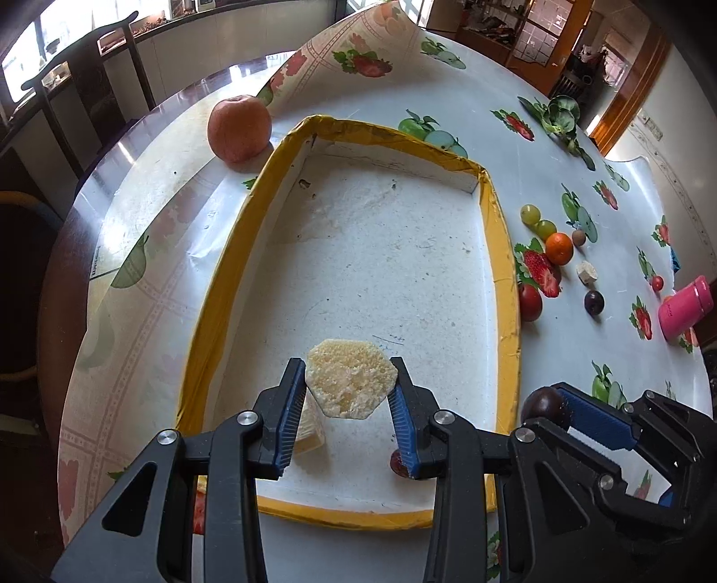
Which is nearer in depth, the pale round slice at (349, 375) or the small red fruit at (529, 296)?
A. the small red fruit
B. the pale round slice
-> B
how wide the pale round slice at (349, 375) is?
A. 0.8 in
B. 1.3 in
-> B
